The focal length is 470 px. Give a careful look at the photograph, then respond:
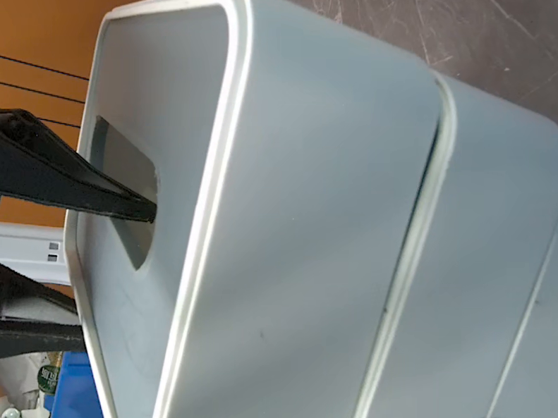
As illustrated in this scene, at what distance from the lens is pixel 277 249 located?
0.109 metres

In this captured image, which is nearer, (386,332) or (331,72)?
(331,72)

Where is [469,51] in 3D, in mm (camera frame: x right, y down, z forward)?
(133, -105, 340)

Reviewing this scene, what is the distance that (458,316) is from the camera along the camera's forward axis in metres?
0.148

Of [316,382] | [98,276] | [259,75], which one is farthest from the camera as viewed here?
[98,276]

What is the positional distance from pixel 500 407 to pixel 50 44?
0.721m

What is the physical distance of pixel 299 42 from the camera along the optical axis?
0.101 metres

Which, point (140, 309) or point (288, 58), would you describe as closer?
point (288, 58)

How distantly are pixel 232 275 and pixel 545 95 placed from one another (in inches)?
10.40

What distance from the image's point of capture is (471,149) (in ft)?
0.425

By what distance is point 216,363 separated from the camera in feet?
0.363

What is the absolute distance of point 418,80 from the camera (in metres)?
0.122

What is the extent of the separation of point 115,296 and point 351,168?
10.3cm

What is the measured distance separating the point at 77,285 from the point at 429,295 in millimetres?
151

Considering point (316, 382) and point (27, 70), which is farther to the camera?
point (27, 70)

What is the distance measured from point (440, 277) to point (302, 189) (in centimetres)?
5.5

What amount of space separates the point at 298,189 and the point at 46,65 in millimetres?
710

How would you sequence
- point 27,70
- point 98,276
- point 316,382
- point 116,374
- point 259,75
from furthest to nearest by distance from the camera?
point 27,70 > point 98,276 > point 116,374 > point 316,382 > point 259,75

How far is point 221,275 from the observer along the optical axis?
0.104 m

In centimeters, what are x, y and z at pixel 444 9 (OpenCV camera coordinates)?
(12.3, -14.2, 36.2)

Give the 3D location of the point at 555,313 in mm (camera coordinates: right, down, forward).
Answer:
(96, 33, 177)

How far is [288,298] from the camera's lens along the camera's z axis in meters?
0.115

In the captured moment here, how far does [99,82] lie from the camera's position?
0.230m
